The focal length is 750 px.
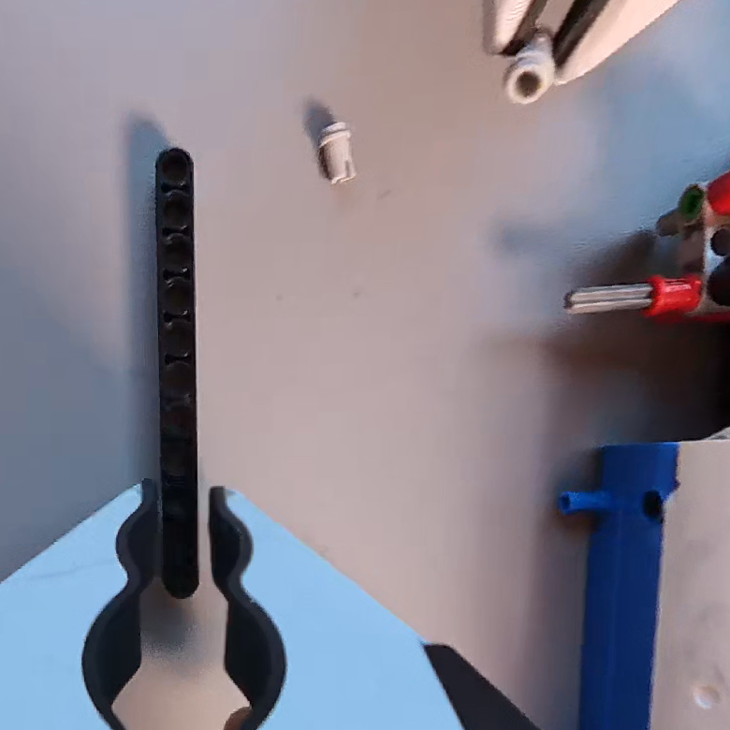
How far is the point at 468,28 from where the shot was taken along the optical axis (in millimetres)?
182

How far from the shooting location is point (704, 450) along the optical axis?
146 mm

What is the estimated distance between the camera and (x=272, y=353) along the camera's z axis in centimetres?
16.3

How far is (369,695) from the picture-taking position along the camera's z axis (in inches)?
3.25

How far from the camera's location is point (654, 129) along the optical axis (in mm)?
189

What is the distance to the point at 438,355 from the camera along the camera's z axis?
0.563 ft

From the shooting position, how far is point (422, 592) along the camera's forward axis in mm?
164

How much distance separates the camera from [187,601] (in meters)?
0.151

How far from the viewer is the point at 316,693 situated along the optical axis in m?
0.081
